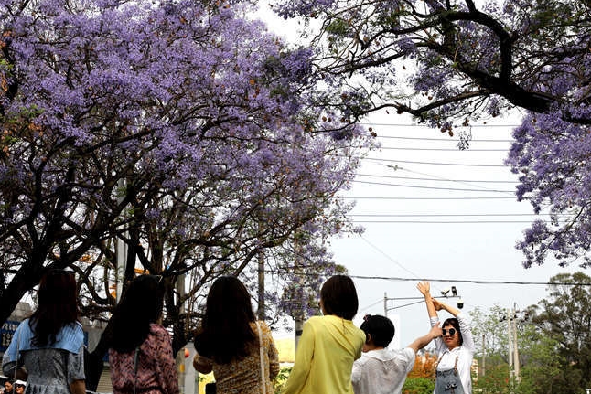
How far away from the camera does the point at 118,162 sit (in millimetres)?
19890

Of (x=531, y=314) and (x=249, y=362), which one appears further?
(x=531, y=314)

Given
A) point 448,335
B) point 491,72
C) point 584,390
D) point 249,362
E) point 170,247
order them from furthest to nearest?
point 584,390 → point 170,247 → point 491,72 → point 448,335 → point 249,362

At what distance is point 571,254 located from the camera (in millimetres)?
22765

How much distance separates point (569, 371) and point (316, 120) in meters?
65.2

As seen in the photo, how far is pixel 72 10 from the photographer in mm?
19806

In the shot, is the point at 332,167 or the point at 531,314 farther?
the point at 531,314

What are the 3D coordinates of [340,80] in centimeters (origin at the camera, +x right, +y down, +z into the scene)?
(63, -161, 1350)

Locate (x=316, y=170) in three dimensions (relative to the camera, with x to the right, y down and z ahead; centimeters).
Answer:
(55, -68, 2487)

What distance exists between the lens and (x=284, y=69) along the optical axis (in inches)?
522

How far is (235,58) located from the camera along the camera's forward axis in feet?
67.3

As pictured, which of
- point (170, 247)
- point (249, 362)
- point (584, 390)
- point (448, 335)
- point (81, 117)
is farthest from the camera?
point (584, 390)

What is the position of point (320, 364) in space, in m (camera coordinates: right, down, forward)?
(0.16, 1.05, 6.06)

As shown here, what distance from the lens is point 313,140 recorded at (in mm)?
25305

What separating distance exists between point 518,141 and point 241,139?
6116mm

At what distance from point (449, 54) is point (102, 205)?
1052 centimetres

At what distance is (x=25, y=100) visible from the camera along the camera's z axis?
1802cm

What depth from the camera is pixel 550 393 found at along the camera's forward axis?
7424cm

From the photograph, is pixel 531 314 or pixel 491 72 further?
pixel 531 314

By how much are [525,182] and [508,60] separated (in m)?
10.0

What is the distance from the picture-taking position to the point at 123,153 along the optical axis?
63.7 ft

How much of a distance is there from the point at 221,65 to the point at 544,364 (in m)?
54.2

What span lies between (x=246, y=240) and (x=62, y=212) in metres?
5.46
